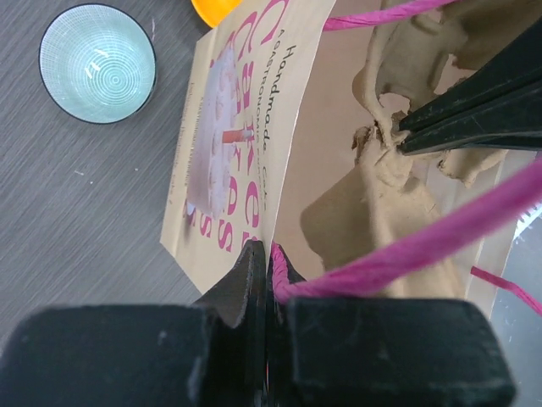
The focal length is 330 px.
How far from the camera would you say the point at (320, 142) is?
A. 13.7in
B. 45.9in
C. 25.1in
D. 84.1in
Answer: A
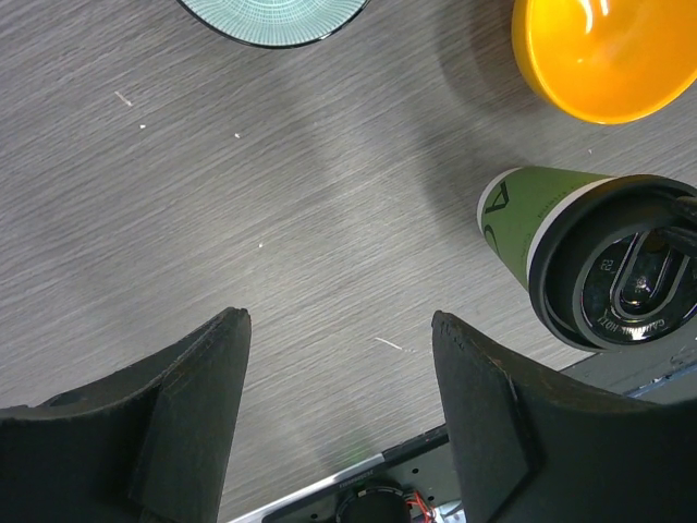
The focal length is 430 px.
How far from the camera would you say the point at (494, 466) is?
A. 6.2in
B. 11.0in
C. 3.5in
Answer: C
